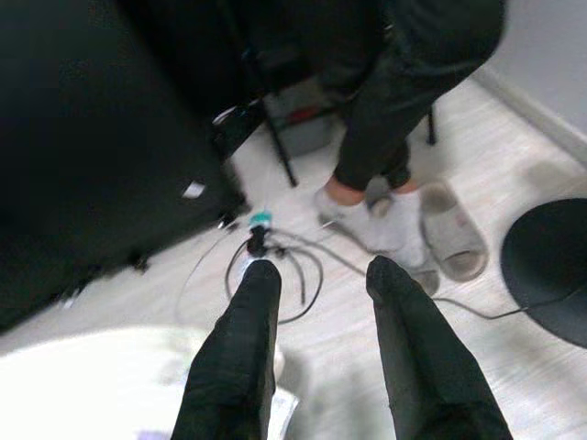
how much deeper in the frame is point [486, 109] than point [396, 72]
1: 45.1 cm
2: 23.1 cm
1
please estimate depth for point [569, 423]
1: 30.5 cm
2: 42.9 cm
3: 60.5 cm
3
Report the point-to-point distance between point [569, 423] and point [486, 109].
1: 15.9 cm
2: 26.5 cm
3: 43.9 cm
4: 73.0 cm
4
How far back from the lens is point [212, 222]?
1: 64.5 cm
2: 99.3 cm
2
